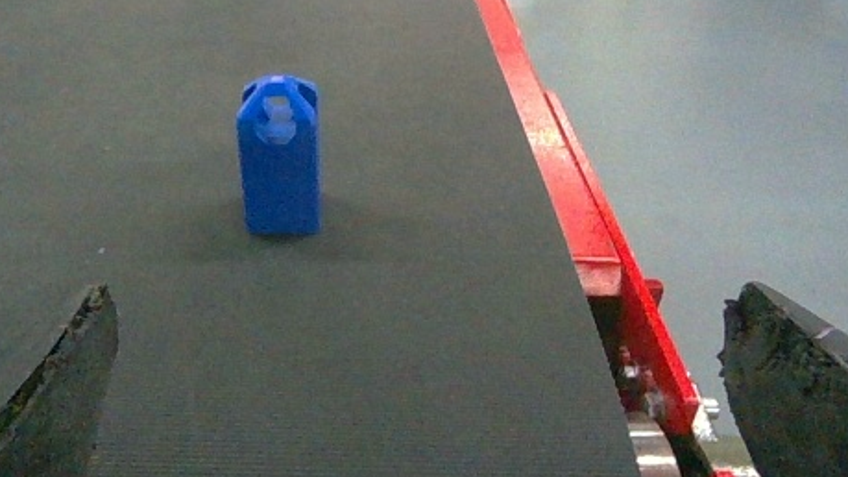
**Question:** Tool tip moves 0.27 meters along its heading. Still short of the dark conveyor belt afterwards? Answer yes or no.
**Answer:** no

